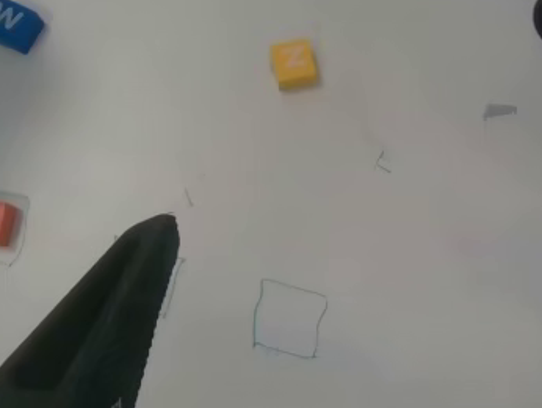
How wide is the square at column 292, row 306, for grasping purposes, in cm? roughly 4.7 cm
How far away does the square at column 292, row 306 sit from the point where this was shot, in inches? roughly 14.7 in
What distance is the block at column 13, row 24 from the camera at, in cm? roughly 36.2 cm
